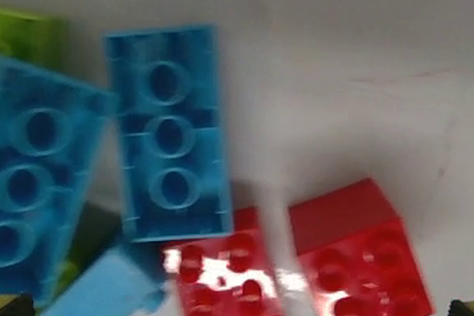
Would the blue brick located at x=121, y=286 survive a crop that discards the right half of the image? Yes.
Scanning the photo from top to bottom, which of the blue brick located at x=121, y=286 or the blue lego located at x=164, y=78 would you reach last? The blue brick.
